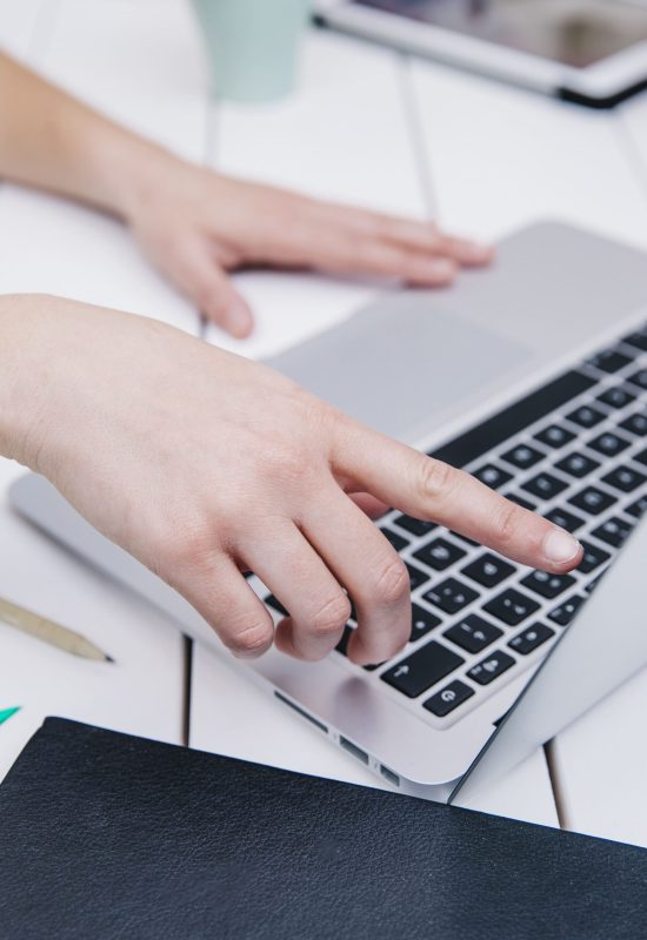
Can u tell how long the laptop key at (x=422, y=669) is
Use a full sentence.
Along its longest axis, the laptop key at (x=422, y=669) measures 24 mm.
